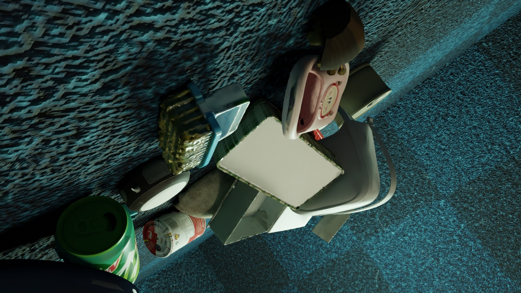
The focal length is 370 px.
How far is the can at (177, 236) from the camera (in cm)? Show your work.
Opposite edges: (151, 252), (205, 219)
Real size parallel to the image plane ≈ 14.4 cm
Apparent size = √((205 − 151)² + (252 − 219)²) = 63 px
Distance = focal length × real size / apparent size = 370 × 14.4 / 63 = 84.6 cm
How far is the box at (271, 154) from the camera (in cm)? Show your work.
Opposite edges: (245, 112), (331, 182)
Real size parallel to the image plane ≈ 17.0 cm
Apparent size = √((331 − 245)² + (182 − 112)²) = 111 px
Distance = focal length × real size / apparent size = 370 × 17.0 / 111 = 56.7 cm
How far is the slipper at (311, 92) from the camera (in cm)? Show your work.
Opposite edges: (314, 54), (292, 139)
Real size parallel to the image plane ≈ 11.8 cm
Apparent size = √((314 − 292)² + (139 − 54)²) = 88 px
Distance = focal length × real size / apparent size = 370 × 11.8 / 88 = 49.6 cm
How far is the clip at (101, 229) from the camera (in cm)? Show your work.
Opposite edges: (59, 219), (131, 219)
Real size parallel to the image plane ≈ 10.7 cm
Apparent size = 131 − 59 = 72 px
Distance = focal length × real size / apparent size = 370 × 10.7 / 72 = 55.0 cm
